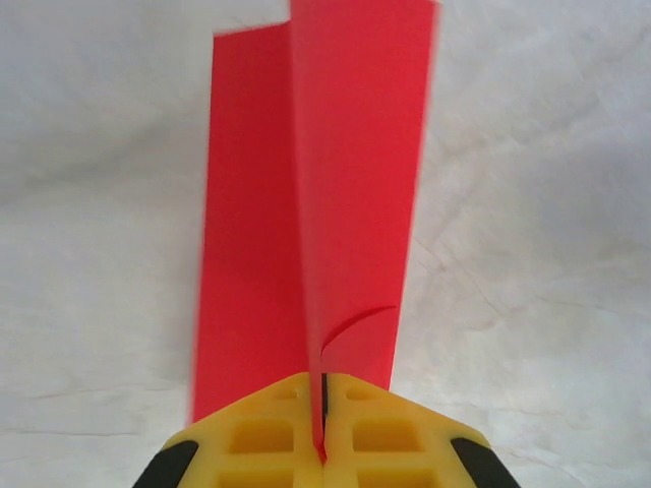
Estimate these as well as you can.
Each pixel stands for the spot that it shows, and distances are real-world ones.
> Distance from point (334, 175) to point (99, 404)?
Roughly 7.3 inches.
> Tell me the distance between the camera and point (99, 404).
Roughly 8.3 inches.
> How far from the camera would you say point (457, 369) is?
Roughly 10.6 inches.
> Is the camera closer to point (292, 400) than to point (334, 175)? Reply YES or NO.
YES.
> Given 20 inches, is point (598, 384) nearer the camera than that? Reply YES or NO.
YES.
